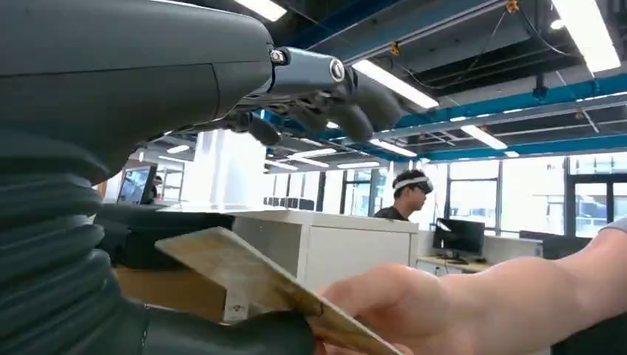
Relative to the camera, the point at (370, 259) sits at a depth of 42.1 centimeters.
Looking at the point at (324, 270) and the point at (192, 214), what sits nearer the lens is the point at (324, 270).
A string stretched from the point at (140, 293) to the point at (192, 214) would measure 16.8 centimeters.
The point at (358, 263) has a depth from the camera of 40.9 centimeters.
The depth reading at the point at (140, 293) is 57.1 centimeters.
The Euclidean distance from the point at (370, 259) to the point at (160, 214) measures 41.4 centimeters.
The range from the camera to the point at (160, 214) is 61.0 centimeters.
